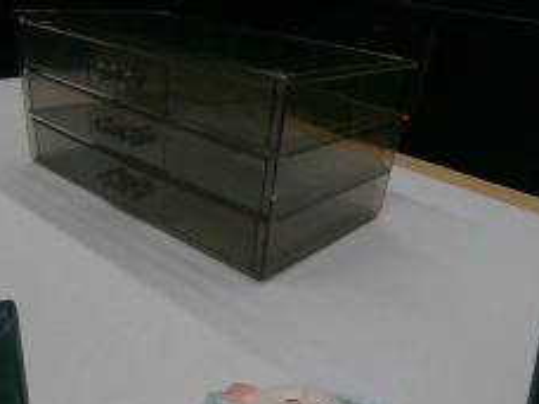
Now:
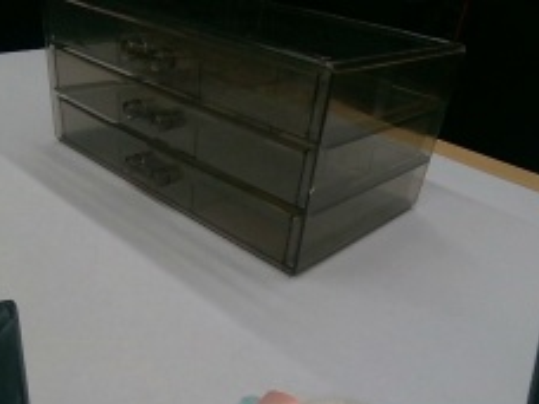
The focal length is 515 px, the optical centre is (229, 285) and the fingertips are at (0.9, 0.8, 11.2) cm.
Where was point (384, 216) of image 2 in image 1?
[350, 224]
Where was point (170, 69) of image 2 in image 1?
[138, 87]
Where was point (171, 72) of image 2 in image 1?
[140, 90]
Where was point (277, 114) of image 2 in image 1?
[240, 126]
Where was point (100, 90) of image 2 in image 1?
[74, 112]
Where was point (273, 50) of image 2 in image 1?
[234, 66]
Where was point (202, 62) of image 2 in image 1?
[168, 80]
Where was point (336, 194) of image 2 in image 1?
[300, 202]
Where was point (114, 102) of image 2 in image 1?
[87, 122]
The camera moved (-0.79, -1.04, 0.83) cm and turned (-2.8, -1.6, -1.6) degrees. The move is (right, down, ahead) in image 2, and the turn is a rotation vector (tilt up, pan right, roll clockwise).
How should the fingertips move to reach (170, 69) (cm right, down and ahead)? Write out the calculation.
Same point in image 1: (138, 87)
Lens distortion: small
With the camera's turn undone = (138, 87) rotated by (2.8, 1.6, 1.6) degrees = (157, 56)
Shift in x = 157 - 170 = -13 px
Pixels from centre = 157 - 229 = -72 px
Depth = (focal length * move right - pixels from centre * move ahead) / shift = (515 * (-0.79) - (-72) * 0.83) / (-13) = (-406.85 - (-59.76)) / (-13) = -347.09 / (-13) = 26.7 cm
Right of the camera = (x - centre x) * depth / focal length = (170 - 229) * 26.7 / 515 = -3.1 cm
Down from the camera = (y - centre y) * depth / focal length = (69 - 285) * 26.7 / 515 = -11.2 cm
Offset = (right, down, depth) - fingertips = (-3.1, -11.2, 26.7) - (0.9, 0.8, 11.2) = (-4.0, -12.0, 15.5) cm
Between the fingers? no
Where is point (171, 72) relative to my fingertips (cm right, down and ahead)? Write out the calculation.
Same point in image 1: (140, 90)
Lens distortion: small
With the camera's turn undone = (140, 90) rotated by (2.8, 1.6, 1.6) degrees = (159, 59)
Shift in y = 59 - 72 = -13 px
Pixels from centre = 59 - 285 = -226 px
Depth = (focal length * move down - pixels from centre * move ahead) / shift = (515 * (-1.04) - (-226) * 0.83) / (-13) = (-535.6 - (-187.58)) / (-13) = -348.02 / (-13) = 26.8 cm
Right of the camera = (x - centre x) * depth / focal length = (171 - 229) * 26.8 / 515 = -3.0 cm
Down from the camera = (y - centre y) * depth / focal length = (72 - 285) * 26.8 / 515 = -11.1 cm
Offset = (right, down, depth) - fingertips = (-3.0, -11.1, 26.8) - (0.9, 0.8, 11.2) = (-3.9, -11.9, 15.6) cm
Between the fingers? no
